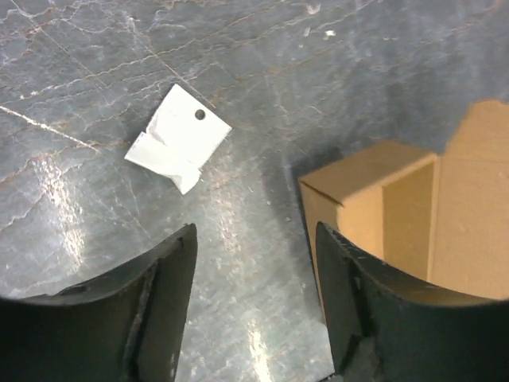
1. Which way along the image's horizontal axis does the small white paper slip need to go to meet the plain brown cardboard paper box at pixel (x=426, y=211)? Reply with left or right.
Right.
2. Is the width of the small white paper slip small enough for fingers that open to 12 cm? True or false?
True.
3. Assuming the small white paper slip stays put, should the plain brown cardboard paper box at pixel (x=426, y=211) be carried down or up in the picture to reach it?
Up.
